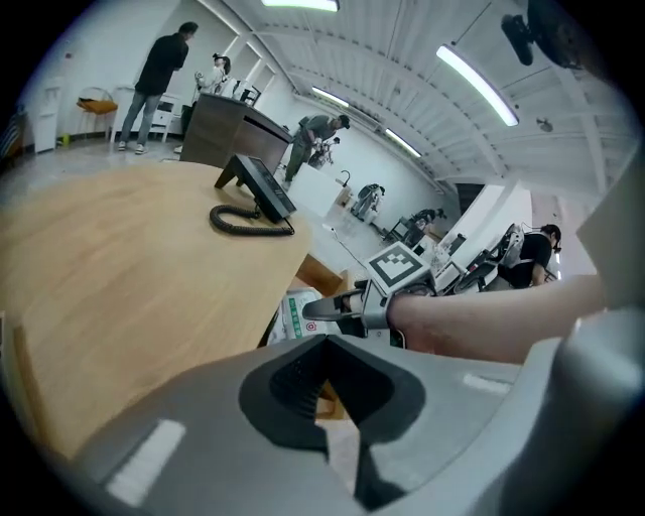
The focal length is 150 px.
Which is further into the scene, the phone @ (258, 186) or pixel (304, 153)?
pixel (304, 153)
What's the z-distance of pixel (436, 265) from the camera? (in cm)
221.3
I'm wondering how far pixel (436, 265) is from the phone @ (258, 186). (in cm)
280.0
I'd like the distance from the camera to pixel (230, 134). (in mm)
643
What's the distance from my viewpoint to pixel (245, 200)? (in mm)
358
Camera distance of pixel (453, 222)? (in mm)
4420
